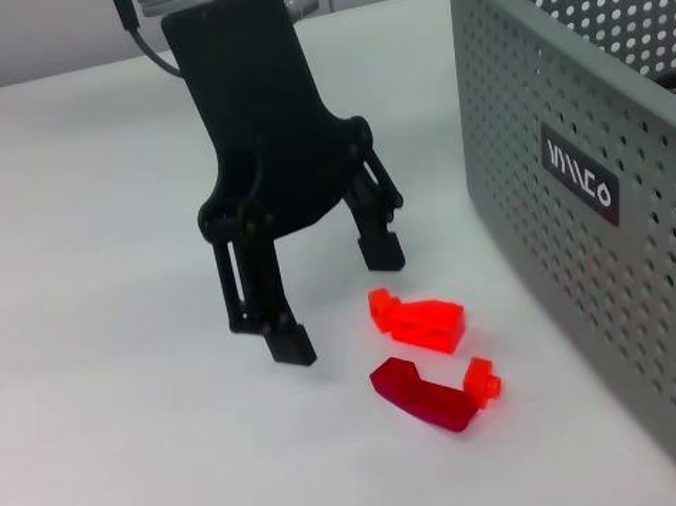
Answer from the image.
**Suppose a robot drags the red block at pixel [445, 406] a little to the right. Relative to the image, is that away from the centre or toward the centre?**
away from the centre

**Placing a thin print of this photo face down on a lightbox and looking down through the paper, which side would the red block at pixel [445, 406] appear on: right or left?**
left

